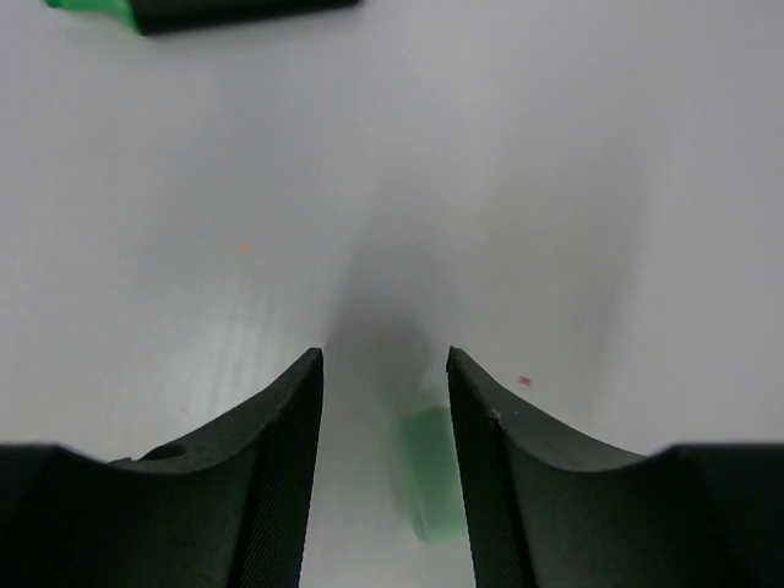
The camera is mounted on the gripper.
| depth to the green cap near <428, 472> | 16.2 cm |
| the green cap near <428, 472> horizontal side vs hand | right |
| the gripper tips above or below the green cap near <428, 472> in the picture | above |
